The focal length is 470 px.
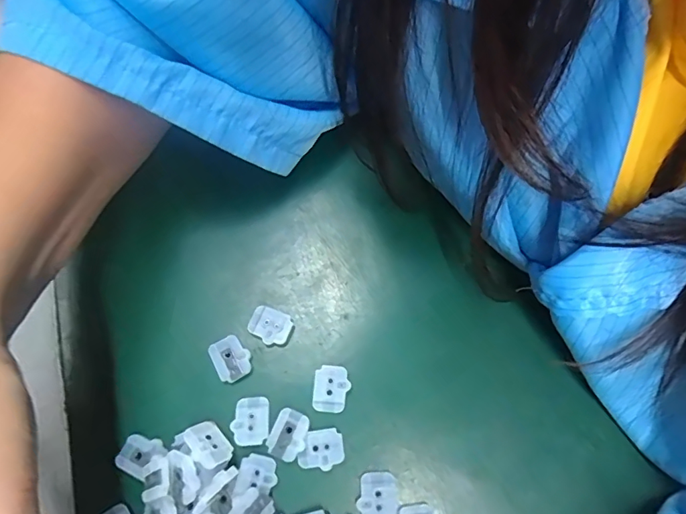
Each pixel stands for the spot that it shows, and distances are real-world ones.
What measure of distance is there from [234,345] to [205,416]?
36 millimetres

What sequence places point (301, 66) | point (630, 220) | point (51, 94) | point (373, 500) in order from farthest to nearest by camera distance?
point (301, 66) → point (373, 500) → point (51, 94) → point (630, 220)

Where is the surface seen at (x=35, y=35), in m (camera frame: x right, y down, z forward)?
(-0.125, -0.090, 0.195)

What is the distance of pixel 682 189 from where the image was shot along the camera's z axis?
6.25 inches

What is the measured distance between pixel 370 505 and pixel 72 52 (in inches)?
9.01

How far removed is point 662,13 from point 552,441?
18.2cm

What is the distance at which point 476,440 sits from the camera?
0.219 meters

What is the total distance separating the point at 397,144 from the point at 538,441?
0.163 m

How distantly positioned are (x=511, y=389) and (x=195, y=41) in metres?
0.221

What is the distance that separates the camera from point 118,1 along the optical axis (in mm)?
213

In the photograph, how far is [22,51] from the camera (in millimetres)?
195

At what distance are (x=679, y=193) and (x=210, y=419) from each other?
0.216 m

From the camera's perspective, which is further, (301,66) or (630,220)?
(301,66)

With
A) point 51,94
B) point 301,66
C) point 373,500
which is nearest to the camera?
point 51,94

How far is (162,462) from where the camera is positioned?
0.204m

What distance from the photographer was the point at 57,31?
19.4 centimetres

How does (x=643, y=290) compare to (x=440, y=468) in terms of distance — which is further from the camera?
(x=440, y=468)

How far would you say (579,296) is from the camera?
18.4 centimetres

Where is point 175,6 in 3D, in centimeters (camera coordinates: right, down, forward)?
(-7.2, -10.8, 20.3)

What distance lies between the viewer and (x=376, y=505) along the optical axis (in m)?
0.207

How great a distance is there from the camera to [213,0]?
201mm

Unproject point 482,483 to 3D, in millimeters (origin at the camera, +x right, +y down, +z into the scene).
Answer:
(64, 104, 212)

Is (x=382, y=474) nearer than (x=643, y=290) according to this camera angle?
No
